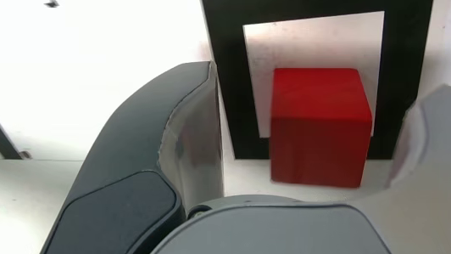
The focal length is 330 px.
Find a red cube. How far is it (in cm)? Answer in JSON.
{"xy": [320, 112], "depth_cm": 13.4}
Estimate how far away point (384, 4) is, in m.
0.139
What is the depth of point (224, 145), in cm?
20.5
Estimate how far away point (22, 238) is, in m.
0.337
